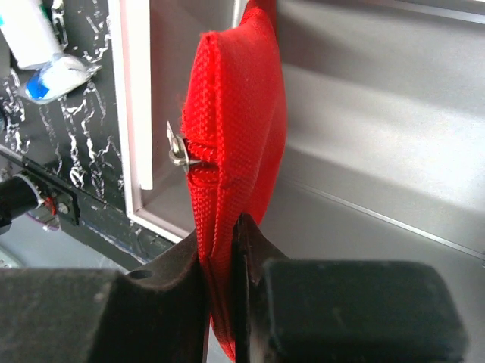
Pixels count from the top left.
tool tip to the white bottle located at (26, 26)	0.305 m.
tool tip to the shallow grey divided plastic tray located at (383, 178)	0.147 m.
